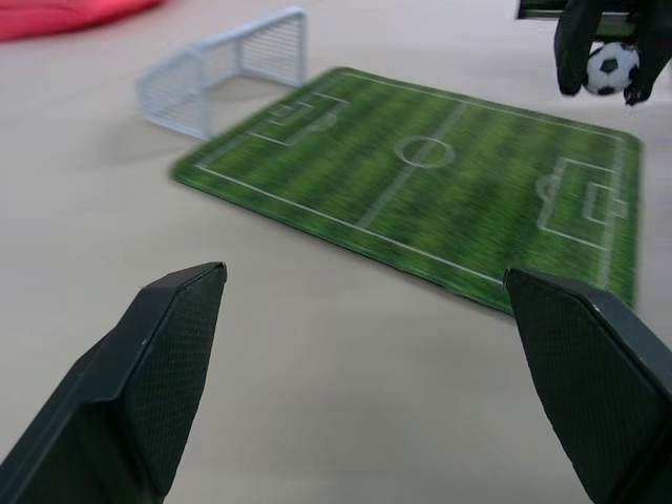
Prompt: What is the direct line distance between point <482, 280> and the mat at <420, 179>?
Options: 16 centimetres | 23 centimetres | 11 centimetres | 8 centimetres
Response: 8 centimetres

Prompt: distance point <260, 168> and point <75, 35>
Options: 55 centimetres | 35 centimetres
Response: 35 centimetres

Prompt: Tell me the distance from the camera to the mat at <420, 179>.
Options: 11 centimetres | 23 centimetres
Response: 23 centimetres

